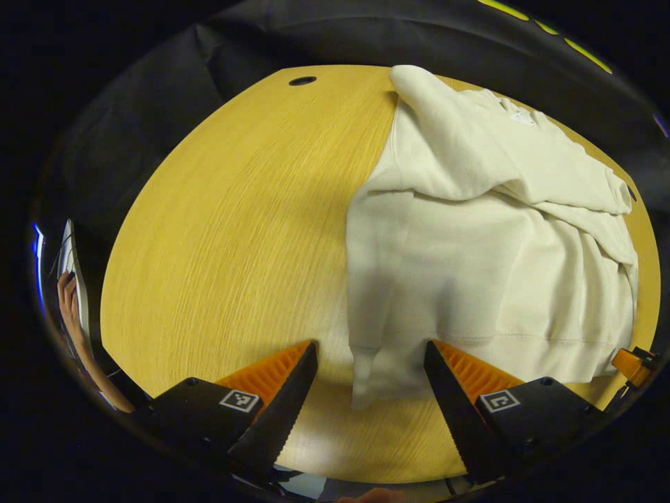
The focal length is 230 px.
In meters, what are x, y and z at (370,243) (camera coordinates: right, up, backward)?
(0.025, 0.006, -0.152)

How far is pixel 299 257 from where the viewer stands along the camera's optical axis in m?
0.163

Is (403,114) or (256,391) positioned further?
(403,114)

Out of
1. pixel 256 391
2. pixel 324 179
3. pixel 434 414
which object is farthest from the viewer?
pixel 324 179

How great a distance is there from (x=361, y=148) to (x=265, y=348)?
0.683 ft

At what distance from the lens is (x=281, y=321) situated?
15.1cm

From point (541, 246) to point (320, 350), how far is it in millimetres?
205

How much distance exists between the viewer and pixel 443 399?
83 mm

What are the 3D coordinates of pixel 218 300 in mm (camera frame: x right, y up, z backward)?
(-98, -43, -162)

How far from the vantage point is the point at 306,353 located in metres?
0.123

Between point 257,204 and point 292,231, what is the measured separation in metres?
0.047

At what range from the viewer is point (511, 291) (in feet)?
0.409

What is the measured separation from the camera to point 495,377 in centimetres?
6.9

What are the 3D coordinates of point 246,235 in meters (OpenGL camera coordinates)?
(-0.073, 0.015, -0.174)

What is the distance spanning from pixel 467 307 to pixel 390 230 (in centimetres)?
8.2

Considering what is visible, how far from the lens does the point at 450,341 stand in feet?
0.401

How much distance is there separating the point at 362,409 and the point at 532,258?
191mm

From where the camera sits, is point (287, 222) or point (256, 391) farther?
point (287, 222)

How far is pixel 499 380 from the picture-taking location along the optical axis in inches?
2.57

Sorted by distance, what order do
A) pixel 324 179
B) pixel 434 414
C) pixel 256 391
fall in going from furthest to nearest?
pixel 324 179 → pixel 434 414 → pixel 256 391

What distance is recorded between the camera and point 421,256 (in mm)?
146

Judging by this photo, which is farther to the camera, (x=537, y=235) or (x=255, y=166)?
(x=255, y=166)

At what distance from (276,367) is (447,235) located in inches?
5.84
